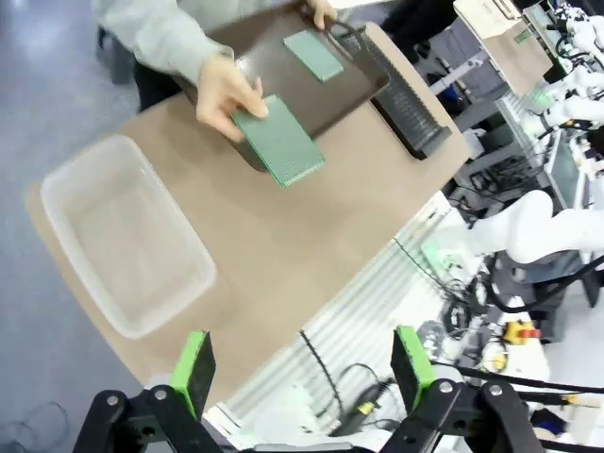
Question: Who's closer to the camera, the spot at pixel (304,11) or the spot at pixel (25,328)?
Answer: The spot at pixel (304,11)

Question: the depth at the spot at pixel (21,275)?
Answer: 112.5 centimeters

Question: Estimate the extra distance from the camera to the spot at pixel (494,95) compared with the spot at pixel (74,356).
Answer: 73.6 centimeters

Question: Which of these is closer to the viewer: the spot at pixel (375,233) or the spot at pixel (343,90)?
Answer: The spot at pixel (343,90)

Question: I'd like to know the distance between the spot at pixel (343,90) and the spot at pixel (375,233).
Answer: 36.6 centimeters

